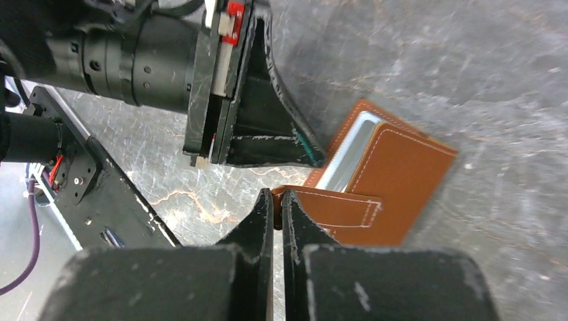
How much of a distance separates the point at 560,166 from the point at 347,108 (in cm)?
14.0

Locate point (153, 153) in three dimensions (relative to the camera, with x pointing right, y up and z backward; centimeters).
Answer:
(-14.6, 0.9, -32.8)

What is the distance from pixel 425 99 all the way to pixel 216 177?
197 millimetres

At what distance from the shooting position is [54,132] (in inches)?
14.91

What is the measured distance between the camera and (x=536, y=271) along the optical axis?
179 millimetres

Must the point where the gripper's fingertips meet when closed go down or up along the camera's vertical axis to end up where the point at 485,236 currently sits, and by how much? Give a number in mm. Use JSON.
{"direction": "down", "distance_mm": 33}

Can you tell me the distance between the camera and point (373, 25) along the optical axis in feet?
0.748

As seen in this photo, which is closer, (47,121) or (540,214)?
(540,214)

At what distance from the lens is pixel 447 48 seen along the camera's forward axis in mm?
205

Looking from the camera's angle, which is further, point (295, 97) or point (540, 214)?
point (295, 97)

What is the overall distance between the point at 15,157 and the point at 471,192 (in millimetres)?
479

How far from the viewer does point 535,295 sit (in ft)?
0.585

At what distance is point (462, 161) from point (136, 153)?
12.97 inches

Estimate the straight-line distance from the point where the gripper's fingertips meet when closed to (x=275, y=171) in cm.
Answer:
11.0

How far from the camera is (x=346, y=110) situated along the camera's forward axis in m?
0.234

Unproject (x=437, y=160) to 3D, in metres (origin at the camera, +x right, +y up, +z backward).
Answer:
(0.104, 0.001, -0.194)

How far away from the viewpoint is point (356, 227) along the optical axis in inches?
7.58

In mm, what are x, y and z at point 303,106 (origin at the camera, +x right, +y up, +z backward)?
(18, 48, -251)

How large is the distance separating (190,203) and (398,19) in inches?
9.95

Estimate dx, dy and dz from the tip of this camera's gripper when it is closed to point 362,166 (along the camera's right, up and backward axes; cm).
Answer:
(5.3, 1.4, -3.6)

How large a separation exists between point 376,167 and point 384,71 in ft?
0.276

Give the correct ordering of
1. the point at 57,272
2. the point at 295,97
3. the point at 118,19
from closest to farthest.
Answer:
the point at 118,19 < the point at 295,97 < the point at 57,272

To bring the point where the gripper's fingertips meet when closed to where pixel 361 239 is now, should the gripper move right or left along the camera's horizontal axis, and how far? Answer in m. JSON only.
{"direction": "right", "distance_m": 0.055}

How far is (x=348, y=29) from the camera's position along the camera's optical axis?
237 millimetres

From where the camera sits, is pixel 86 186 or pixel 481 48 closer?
pixel 481 48

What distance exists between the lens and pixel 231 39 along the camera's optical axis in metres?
0.144

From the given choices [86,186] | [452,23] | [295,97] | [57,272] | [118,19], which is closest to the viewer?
[118,19]
